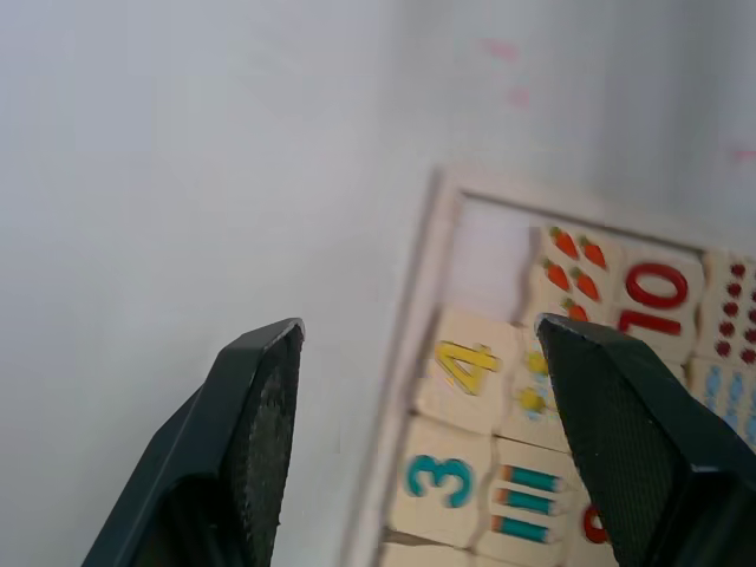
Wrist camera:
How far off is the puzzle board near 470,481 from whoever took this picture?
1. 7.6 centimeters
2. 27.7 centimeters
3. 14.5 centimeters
3.

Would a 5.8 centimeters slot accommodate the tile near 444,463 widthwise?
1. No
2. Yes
2.

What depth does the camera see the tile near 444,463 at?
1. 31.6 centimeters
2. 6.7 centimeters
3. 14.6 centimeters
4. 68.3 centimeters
3.

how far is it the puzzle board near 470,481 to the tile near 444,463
1.0 centimeters

